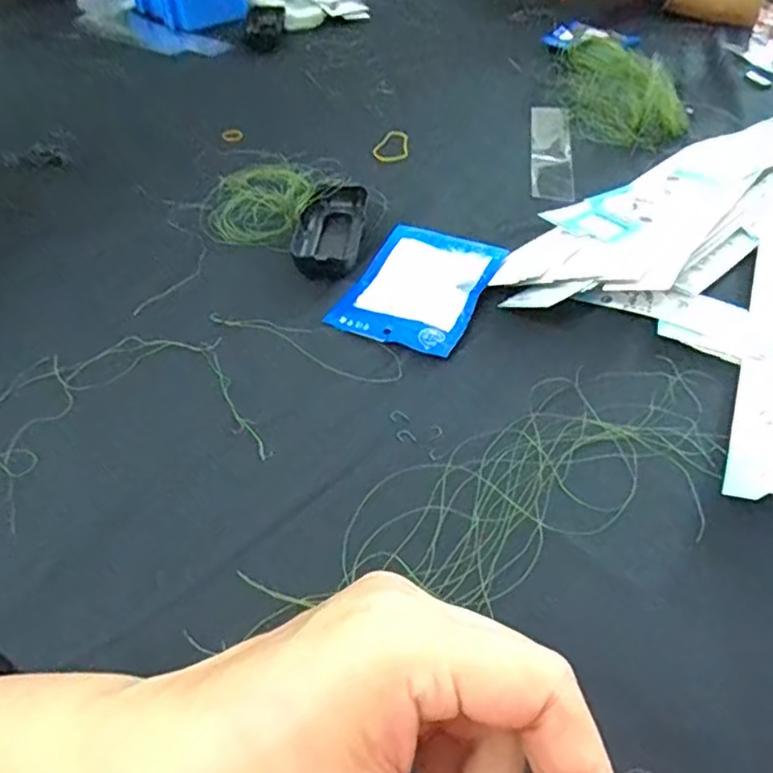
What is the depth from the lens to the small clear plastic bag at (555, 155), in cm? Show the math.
Edge pixels: (551, 107), (553, 201)
True size parallel to the image plane ≈ 9.5 cm
Size in pixels = sqrt((553 - 551)^2 + (201 - 107)^2) = 94 px
Focal length ≈ 640 px
Distance = focal length * true size / size in pixels = 640 * 9.5 / 94 = 64.7 cm
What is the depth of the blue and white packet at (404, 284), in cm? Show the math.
Edge pixels: (323, 321), (507, 252)
True size parallel to the image plane ≈ 15.1 cm
Size in pixels = sqrt((507 - 323)^2 + (321 - 252)^2) = 197 px
Distance = focal length * true size / size in pixels = 640 * 15.1 / 197 = 49.1 cm
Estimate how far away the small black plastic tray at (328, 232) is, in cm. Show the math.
Edge pixels: (333, 186), (333, 280)
True size parallel to the image plane ≈ 7.7 cm
Size in pixels = 280 - 186 = 94 px
Distance = focal length * true size / size in pixels = 640 * 7.7 / 94 = 52.4 cm
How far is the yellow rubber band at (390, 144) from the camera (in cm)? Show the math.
Edge pixels: (372, 149), (408, 149)
True size parallel to the image plane ≈ 3.7 cm
Size in pixels = 408 - 372 = 36 px
Distance = focal length * true size / size in pixels = 640 * 3.7 / 36 = 65.8 cm
